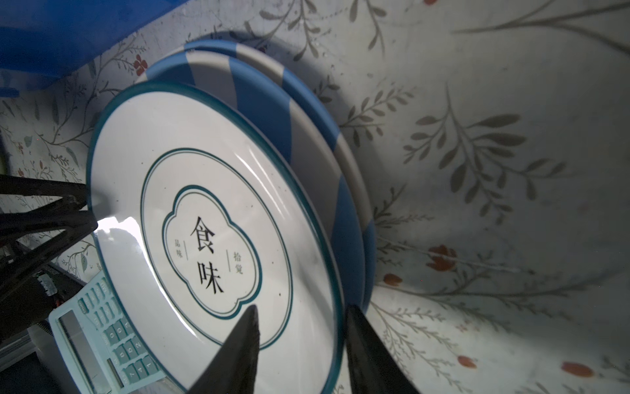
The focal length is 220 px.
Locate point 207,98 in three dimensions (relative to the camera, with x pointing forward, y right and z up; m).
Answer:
(0.095, -0.041, 0.037)

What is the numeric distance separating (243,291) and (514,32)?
6.52 inches

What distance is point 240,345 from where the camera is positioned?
0.070 m

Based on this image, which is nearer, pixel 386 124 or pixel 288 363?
pixel 386 124

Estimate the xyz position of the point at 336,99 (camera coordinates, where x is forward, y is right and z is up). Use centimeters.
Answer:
(10.4, 1.5, 4.0)

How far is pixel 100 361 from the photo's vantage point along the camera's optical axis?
24.7cm

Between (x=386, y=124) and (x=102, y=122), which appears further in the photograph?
(x=102, y=122)

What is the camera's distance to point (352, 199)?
0.092 m

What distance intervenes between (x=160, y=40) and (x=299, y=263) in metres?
0.158

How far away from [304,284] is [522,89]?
11.1 centimetres

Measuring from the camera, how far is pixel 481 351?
100 millimetres

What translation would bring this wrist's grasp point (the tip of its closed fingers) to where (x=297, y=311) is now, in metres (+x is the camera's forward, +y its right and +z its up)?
(0.023, -0.002, -0.009)

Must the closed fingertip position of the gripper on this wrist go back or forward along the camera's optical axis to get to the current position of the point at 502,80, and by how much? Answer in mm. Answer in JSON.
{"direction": "back", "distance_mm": 17}

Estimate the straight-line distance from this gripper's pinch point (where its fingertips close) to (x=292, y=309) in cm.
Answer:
2.8

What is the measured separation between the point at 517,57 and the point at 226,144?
0.375 ft

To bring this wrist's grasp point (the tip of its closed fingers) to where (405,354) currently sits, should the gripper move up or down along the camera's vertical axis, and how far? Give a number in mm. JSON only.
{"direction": "down", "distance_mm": 30}

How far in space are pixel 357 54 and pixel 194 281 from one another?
16.6 cm

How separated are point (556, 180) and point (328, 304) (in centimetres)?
9.3

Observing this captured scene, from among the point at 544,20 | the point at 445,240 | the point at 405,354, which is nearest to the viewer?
the point at 544,20

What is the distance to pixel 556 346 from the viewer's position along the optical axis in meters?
0.088

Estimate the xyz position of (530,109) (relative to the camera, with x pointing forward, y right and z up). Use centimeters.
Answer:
(7.6, 7.8, 2.7)

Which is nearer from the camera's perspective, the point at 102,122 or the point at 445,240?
the point at 445,240

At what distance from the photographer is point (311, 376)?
111 mm

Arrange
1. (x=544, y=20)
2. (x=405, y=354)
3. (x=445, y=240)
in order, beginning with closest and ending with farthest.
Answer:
(x=544, y=20), (x=445, y=240), (x=405, y=354)

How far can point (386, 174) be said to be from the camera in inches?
3.99

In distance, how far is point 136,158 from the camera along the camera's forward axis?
140mm

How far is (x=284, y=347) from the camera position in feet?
0.417
